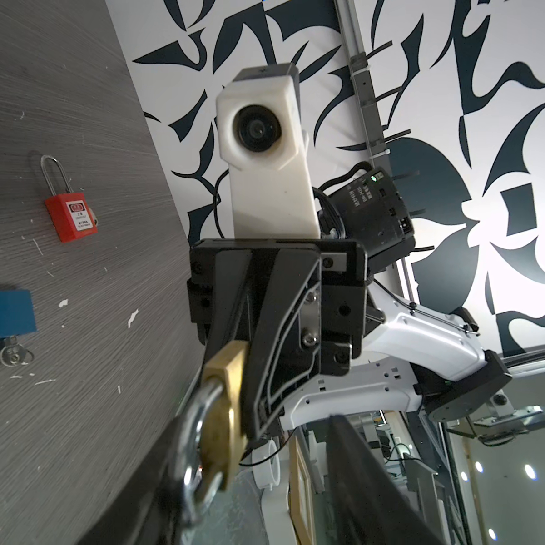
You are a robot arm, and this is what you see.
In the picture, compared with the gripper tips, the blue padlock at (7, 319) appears higher.
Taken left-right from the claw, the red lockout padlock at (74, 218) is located 19.2 cm to the left.
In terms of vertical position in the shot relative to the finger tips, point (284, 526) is further down.
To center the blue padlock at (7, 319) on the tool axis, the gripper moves 19.4 cm to the left and 5.8 cm down.
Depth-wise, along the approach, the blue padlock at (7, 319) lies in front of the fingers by 13.6 cm.
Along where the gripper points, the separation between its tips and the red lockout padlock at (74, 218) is 25.3 cm.
